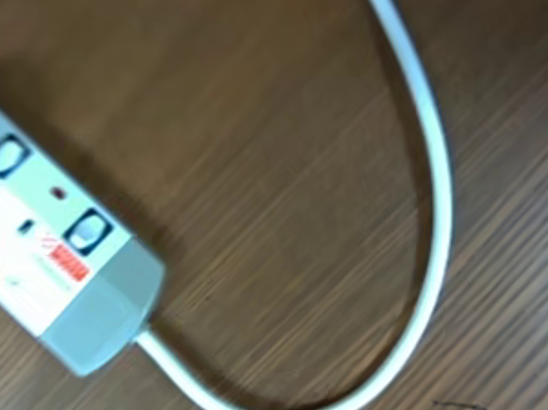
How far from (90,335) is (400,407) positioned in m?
0.153

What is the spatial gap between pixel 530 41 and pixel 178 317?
0.217 meters

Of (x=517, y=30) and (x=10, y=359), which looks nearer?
(x=10, y=359)

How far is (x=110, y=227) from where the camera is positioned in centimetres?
27.3

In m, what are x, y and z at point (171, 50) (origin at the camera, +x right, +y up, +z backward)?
(-0.053, 0.078, -0.300)

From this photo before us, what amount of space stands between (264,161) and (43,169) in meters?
0.108

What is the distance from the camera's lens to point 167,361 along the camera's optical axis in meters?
0.280

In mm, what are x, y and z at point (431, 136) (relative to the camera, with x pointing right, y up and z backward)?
(73, 32, -299)

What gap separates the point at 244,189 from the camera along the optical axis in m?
0.299

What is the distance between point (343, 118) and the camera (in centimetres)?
30.4

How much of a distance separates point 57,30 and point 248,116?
0.356 ft

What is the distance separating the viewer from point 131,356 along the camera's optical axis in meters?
0.290

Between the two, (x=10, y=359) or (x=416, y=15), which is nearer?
(x=10, y=359)

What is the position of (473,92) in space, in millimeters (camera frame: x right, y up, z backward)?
(94, 54, -309)

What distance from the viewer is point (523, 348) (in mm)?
303

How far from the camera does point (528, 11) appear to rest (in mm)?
313

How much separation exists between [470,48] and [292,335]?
0.164 m

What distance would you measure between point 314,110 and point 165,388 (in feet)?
0.515

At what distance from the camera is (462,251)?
0.304 metres

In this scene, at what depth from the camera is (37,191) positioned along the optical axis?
269 mm

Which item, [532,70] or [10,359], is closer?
[10,359]
